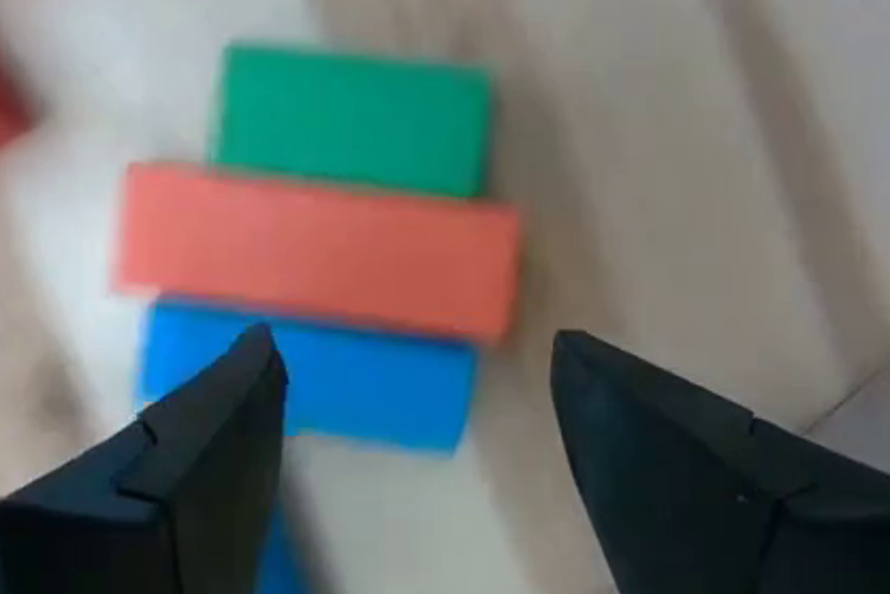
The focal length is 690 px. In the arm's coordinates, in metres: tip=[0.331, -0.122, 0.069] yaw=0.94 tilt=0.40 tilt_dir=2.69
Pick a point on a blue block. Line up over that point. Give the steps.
Blue block: pixel (378, 381)
Going straight down, the gripper lands at: (416, 340)
Gap right in the image ~ -0.008 m
Gap up in the image ~ -0.010 m
Image right, in the arm's axes = (cos(yaw), sin(yaw)) = (cos(0.94), sin(0.94)) = (0.590, 0.808)
Image up, in the arm's axes = (-sin(yaw), cos(yaw)) = (-0.808, 0.590)
Move = gap right * image right + gap up * image up = -0.008 * (0.590, 0.808) + (-0.010) * (-0.808, 0.590) = (0.003, -0.012) m
New position = tip + move = (0.331, -0.122) + (0.003, -0.012) = (0.334, -0.134) m
Length of the move = sqrt(0.003**2 + (-0.012)**2) = 0.012 m
Already lined up (within 0.02 m)? 0.012 < 0.02, so yes
